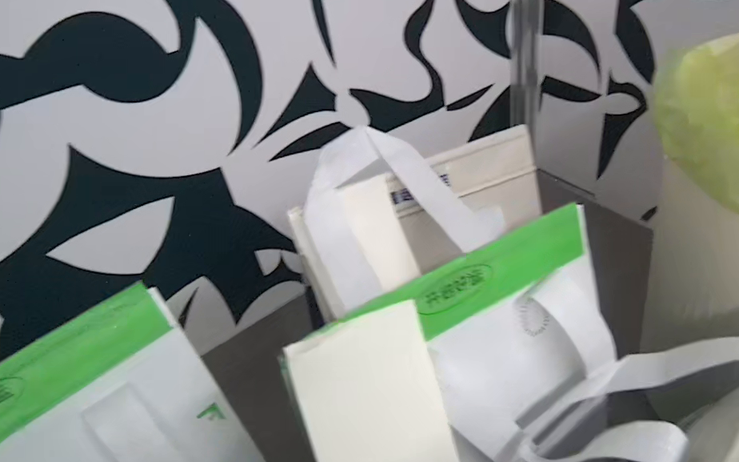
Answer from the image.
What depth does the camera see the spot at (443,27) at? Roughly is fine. ~76 centimeters.
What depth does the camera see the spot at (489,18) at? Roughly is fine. ~80 centimeters.
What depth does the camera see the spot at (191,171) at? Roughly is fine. ~62 centimeters.
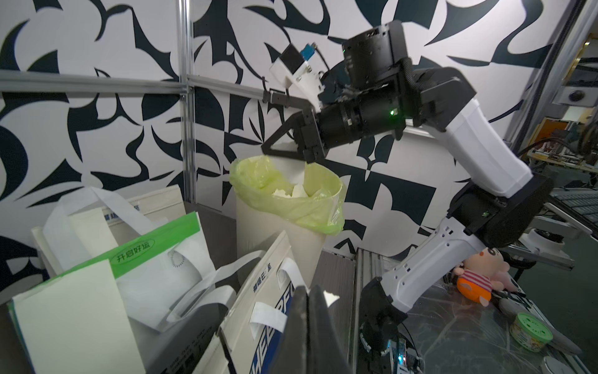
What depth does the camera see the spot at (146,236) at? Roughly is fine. ~30 centimeters.
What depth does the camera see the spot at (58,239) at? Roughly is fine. ~27 centimeters.
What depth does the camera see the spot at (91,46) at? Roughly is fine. ~48 centimeters.
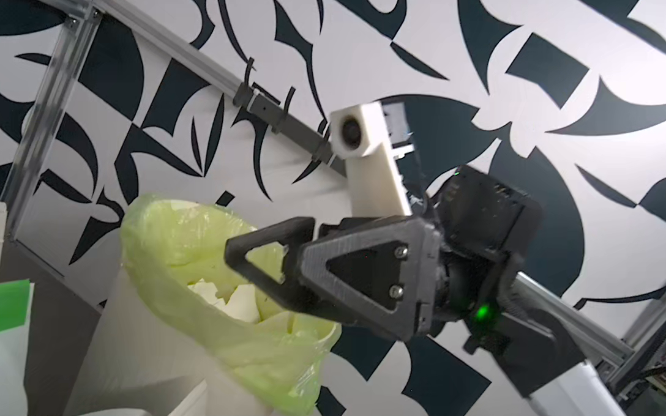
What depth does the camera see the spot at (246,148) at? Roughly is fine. ~71 centimeters.
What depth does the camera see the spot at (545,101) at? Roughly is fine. ~63 centimeters.
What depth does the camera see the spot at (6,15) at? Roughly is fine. ~60 centimeters.
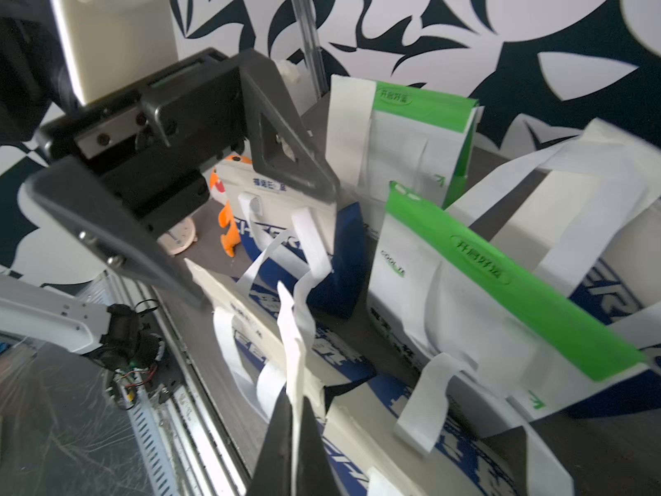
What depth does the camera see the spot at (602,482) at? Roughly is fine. ~35 centimeters.
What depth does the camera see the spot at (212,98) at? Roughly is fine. ~14 centimeters.
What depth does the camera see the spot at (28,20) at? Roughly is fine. ~13 centimeters.
